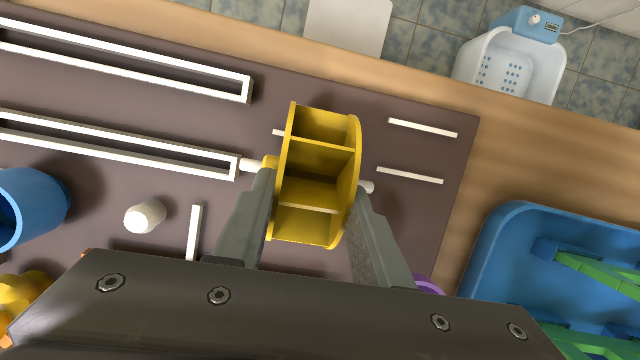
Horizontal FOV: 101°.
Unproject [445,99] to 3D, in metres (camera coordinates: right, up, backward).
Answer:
(0.106, 0.068, -0.223)

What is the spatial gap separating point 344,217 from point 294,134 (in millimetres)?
60

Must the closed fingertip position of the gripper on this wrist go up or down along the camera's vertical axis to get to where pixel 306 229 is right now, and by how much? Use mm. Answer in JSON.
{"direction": "down", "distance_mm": 23}

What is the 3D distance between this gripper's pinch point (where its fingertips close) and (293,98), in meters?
0.087

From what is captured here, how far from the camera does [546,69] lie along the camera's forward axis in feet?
3.264

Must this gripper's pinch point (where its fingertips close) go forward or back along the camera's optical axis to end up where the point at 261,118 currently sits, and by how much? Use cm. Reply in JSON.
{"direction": "forward", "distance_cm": 5.1}

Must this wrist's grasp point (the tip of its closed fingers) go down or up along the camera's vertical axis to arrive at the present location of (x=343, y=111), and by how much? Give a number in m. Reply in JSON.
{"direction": "up", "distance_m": 0.061}

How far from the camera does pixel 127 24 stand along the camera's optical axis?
7.47 inches

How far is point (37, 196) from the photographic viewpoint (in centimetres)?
16.9

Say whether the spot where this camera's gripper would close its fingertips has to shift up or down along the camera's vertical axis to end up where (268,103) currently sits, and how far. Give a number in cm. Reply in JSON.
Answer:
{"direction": "up", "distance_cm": 6.5}

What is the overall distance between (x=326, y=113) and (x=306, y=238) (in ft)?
0.246

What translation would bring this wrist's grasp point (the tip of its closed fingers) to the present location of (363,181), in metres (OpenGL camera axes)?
(0.035, 0.005, -0.023)

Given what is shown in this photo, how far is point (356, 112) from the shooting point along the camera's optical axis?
0.210 meters

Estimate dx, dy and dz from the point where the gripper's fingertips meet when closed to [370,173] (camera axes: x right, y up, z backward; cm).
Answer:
(4.8, 1.2, -6.9)

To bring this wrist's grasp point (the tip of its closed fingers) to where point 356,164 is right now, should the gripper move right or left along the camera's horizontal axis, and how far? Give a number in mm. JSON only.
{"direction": "right", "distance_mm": 24}

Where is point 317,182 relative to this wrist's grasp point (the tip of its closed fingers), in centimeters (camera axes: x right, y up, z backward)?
(0.4, 0.5, -1.1)

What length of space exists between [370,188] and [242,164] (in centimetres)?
8.3

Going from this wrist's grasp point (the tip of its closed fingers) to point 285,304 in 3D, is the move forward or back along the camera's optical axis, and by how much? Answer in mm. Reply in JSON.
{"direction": "back", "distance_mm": 96}

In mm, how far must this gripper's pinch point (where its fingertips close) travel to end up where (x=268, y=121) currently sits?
81

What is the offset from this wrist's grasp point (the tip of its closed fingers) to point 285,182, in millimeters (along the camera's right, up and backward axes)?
(-14, 5, 0)
